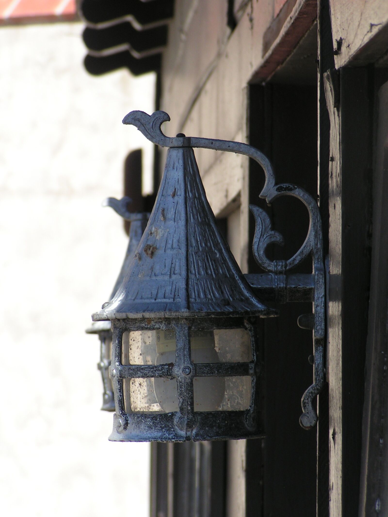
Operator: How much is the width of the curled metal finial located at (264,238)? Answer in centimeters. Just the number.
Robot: 2.7
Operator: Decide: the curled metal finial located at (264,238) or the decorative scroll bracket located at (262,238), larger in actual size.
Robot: decorative scroll bracket
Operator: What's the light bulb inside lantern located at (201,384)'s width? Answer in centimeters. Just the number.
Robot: 6.4
